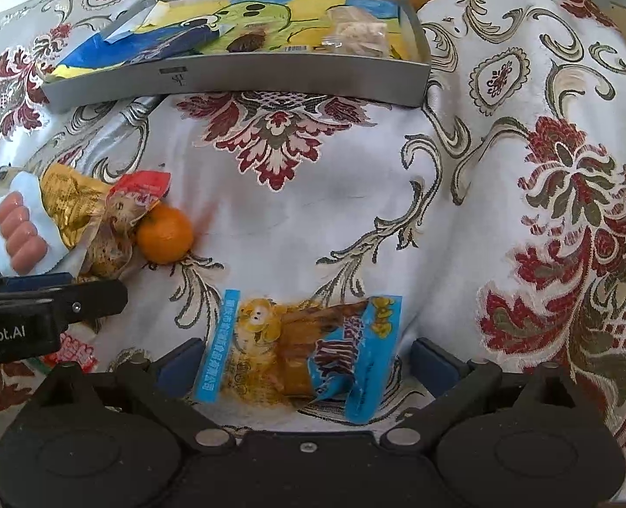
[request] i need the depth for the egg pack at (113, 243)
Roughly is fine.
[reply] The camera is 17 centimeters from the egg pack at (113, 243).
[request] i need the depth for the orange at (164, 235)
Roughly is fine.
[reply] The camera is 18 centimeters from the orange at (164, 235).
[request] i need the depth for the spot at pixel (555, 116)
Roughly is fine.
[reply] The camera is 14 centimeters from the spot at pixel (555, 116).
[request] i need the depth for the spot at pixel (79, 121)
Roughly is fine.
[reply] The camera is 25 centimeters from the spot at pixel (79, 121).
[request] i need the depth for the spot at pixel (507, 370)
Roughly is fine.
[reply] The camera is 12 centimeters from the spot at pixel (507, 370).
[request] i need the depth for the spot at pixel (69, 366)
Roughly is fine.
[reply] The camera is 7 centimeters from the spot at pixel (69, 366).
